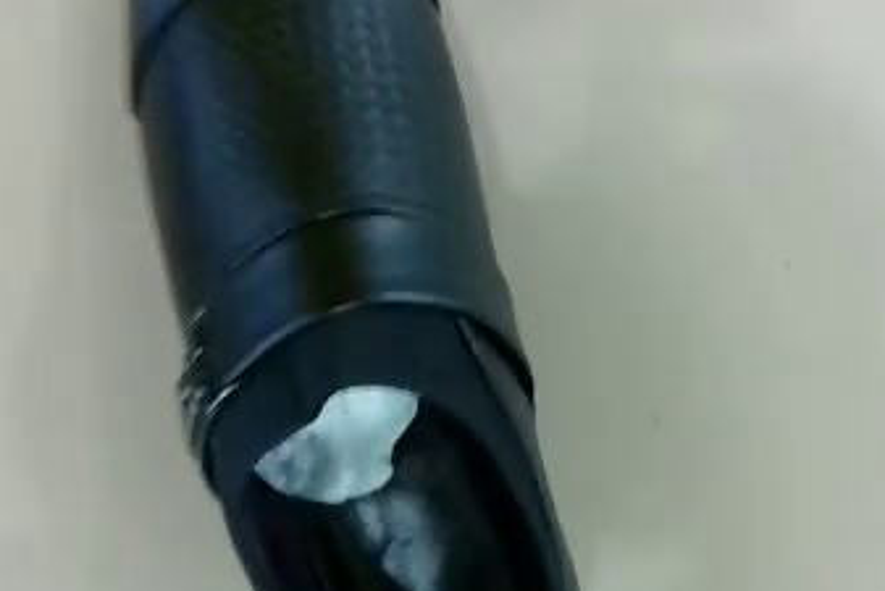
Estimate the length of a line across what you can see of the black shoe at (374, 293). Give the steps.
Physical size ≈ 6.7 cm
Edge pixels: (187, 339), (493, 264)
Apparent size = √((493 − 187)² + (339 − 264)²) = 315 px
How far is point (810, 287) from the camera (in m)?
0.272
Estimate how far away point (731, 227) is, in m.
0.267
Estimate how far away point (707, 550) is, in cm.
29.3
